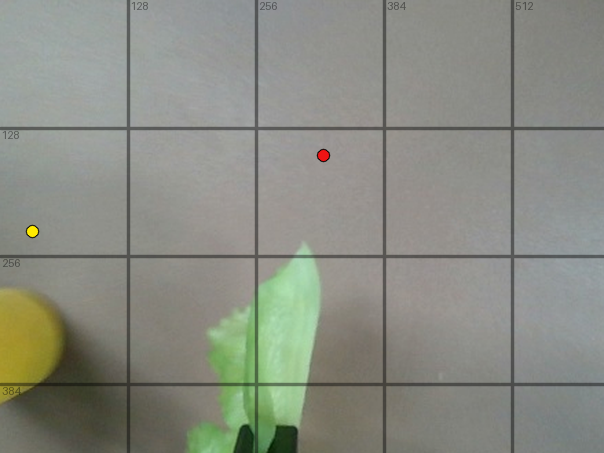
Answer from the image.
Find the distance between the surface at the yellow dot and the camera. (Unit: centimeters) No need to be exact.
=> Seen from the camera, the surface at the yellow dot lies at a depth of 24 centimetres.
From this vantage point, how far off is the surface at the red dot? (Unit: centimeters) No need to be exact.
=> The surface at the red dot sits 23 centimetres from the camera.
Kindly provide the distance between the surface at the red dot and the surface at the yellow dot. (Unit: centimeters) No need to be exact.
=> The vector from the surface at the red dot to the surface at the yellow dot has a length of 14 centimetres.
